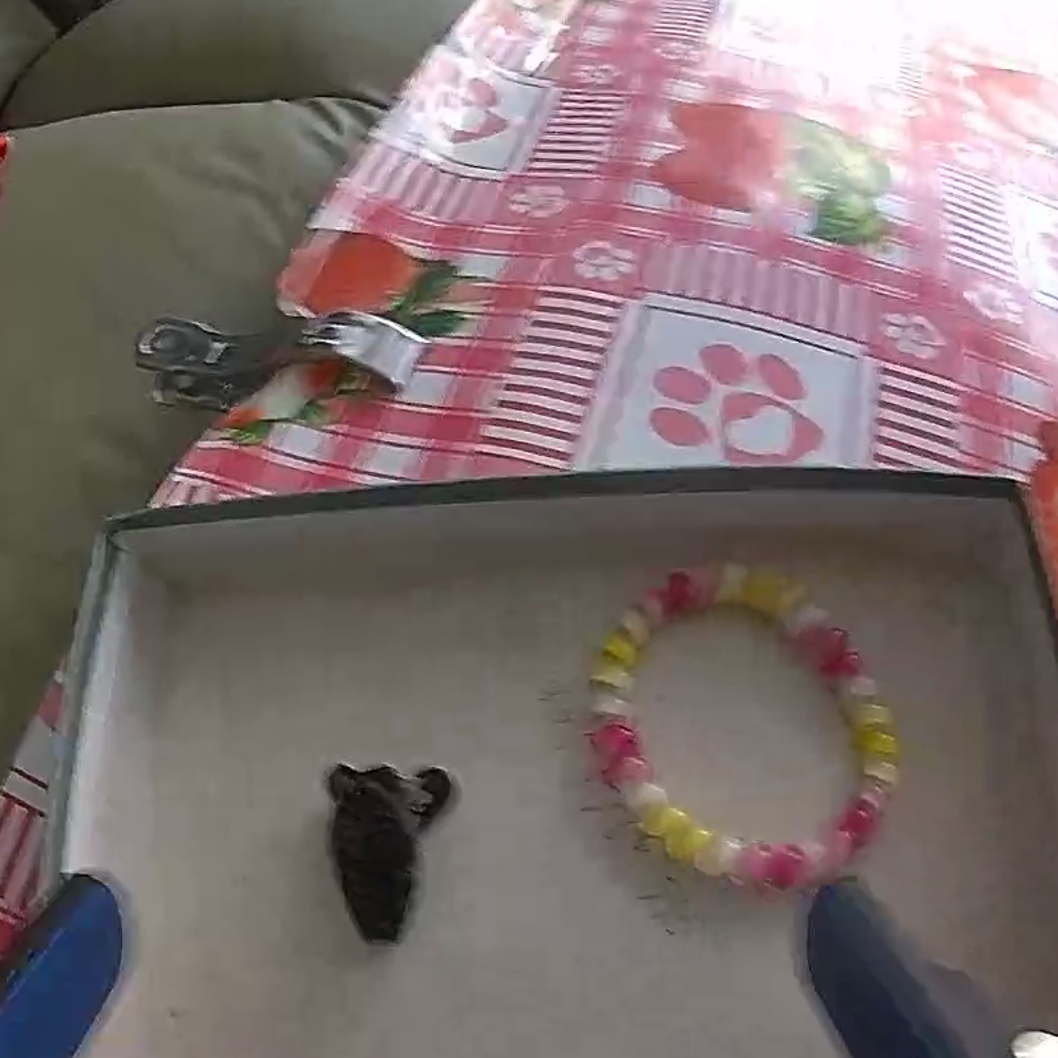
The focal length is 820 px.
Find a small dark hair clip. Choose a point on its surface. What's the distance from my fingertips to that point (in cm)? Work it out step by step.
Where the fingertips would meet: at (460, 857), depth ≈ 13.1 cm
Small dark hair clip: at (383, 807), depth ≈ 15.9 cm
Forward = object depth − fingertip depth = 15.9 − 13.1 = 2.8 cm
Right of the fingertips ≈ -1.5 cm
Down from the fingertips ≈ -0.3 cm
Total distance = √(forward² + right² + down²) = √(2.8² + (-1.5)² + (-0.3)²) = 3.2 cm
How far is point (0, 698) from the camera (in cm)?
33.9
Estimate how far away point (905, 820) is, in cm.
15.6
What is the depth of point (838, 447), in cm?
19.8
